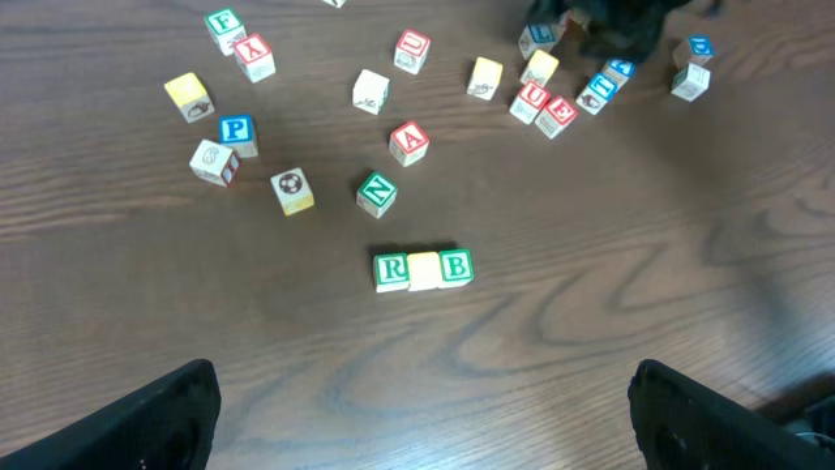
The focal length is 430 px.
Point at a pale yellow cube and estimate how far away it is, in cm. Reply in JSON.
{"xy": [424, 261], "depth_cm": 39.7}
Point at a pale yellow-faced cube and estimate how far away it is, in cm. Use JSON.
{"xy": [485, 78], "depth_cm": 47.1}
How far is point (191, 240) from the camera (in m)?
0.394
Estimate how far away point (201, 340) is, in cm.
37.1
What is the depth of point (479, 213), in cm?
45.6
